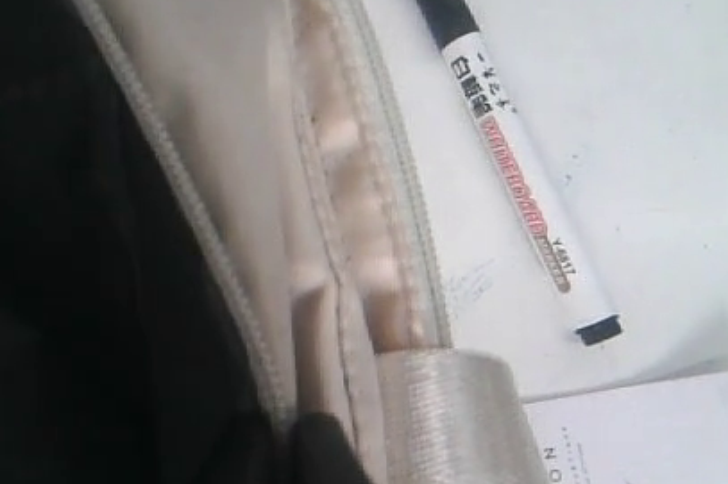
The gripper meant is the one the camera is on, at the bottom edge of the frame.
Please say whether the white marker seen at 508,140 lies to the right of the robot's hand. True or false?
true
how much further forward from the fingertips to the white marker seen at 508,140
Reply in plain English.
Depth-wise, along the approach, the white marker seen at 508,140 lies in front of the fingers by 16.1 cm.
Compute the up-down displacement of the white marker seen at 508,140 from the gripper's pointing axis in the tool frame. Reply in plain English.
Aligning the fingers with the white marker seen at 508,140, as seen in the wrist camera, takes a vertical move of 0.8 cm up.
